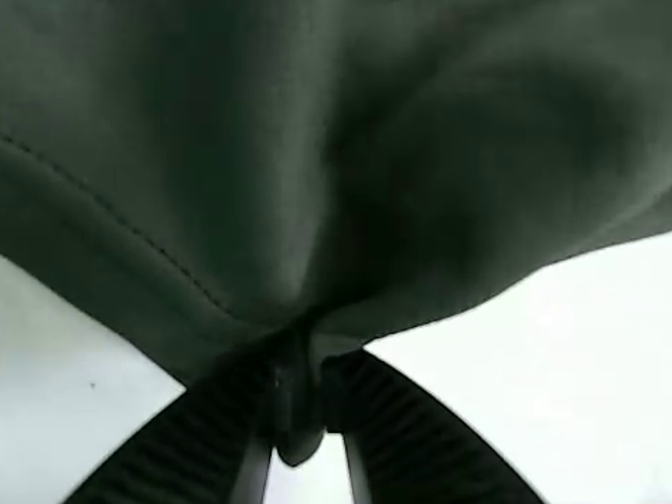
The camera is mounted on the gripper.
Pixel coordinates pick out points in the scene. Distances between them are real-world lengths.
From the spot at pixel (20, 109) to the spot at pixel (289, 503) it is 11 centimeters.
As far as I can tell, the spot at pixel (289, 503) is 16 centimeters from the camera.
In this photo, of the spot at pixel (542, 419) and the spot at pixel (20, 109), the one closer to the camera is the spot at pixel (20, 109).
